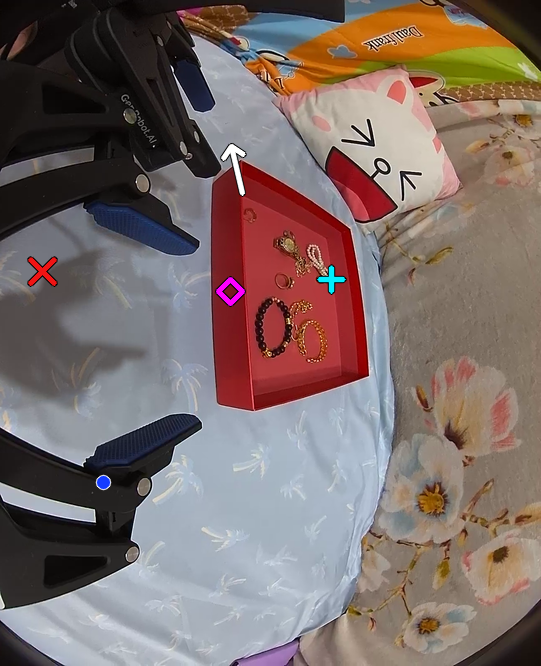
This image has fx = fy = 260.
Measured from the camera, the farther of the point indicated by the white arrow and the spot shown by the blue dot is the point indicated by the white arrow.
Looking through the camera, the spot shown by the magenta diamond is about 21.9 cm away.
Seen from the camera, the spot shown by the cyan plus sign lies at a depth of 38.0 cm.
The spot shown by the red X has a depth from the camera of 13.3 cm.
